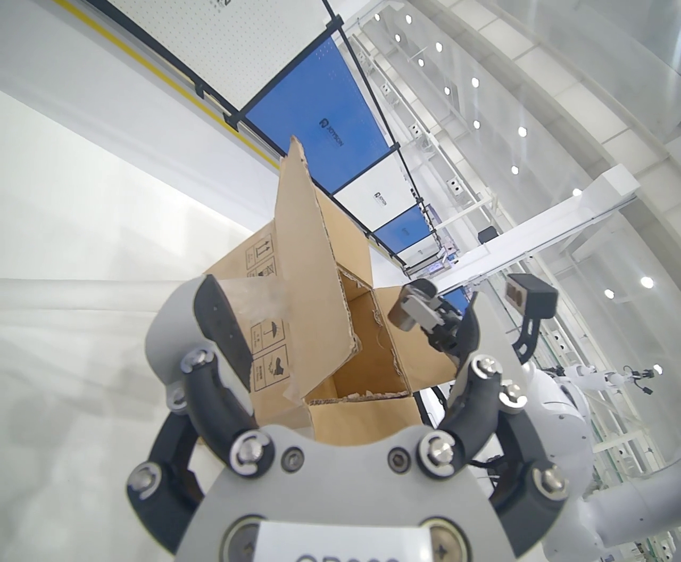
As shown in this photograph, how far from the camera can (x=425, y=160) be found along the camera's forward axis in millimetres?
6627

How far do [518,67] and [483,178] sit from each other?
2569mm

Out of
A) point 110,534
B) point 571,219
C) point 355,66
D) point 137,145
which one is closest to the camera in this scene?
point 110,534

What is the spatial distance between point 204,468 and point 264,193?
2053 millimetres

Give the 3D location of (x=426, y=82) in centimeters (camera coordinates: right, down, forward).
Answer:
(219.9, -552.1, 681.1)

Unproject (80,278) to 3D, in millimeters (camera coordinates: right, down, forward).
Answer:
(-287, -3, 256)

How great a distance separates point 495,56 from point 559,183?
3.50m

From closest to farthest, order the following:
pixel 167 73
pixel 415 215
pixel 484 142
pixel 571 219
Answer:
pixel 167 73
pixel 415 215
pixel 571 219
pixel 484 142

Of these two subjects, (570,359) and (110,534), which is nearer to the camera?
(110,534)

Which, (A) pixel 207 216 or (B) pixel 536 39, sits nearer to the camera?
(A) pixel 207 216

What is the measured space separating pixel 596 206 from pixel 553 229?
36.72 inches

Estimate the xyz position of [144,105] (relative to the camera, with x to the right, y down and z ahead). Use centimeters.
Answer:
(-112.7, -97.3, 132.1)

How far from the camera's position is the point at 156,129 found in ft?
4.33

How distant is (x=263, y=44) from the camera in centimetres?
172.8

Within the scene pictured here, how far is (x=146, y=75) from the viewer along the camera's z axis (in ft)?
4.70

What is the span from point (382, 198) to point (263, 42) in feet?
7.49

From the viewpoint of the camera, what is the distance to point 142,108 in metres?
1.30

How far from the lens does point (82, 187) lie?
0.970ft

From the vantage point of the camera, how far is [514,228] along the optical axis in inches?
237.14

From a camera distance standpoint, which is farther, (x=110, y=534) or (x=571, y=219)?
(x=571, y=219)

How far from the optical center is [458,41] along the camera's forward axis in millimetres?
6104

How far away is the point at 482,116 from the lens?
6.52m

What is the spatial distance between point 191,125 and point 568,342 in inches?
332.60
